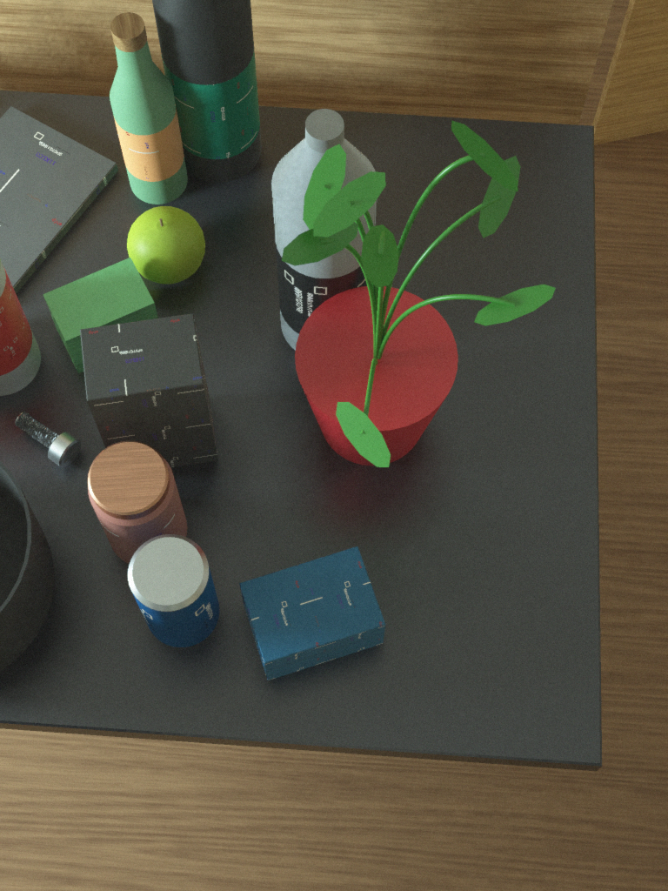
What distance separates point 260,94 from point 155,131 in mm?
353

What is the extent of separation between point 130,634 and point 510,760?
0.352 meters

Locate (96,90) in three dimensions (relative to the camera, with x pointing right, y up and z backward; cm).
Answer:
(-28.8, 42.9, -156.6)

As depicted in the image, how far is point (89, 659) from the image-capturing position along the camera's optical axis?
1.145 metres

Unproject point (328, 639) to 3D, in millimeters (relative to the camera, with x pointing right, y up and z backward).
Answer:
(-5, -163, -1088)

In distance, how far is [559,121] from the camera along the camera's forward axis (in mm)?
1557

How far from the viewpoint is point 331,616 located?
43.15 inches

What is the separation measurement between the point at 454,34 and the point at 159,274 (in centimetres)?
45.5

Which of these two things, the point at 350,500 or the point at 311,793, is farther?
the point at 311,793

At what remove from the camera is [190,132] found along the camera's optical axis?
127.9 centimetres

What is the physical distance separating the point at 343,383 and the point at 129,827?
0.901 metres

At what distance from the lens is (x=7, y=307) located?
3.740 feet

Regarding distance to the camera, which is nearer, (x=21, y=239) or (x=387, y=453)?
(x=387, y=453)

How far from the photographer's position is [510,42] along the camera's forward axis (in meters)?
1.437

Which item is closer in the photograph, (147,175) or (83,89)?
(147,175)

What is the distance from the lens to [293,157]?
3.399 feet

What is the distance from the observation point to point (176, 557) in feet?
3.460

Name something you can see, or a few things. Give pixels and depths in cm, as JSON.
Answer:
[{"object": "bottle", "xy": [145, 117], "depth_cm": 120.7}, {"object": "bolt", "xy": [56, 443], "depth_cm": 119.5}]
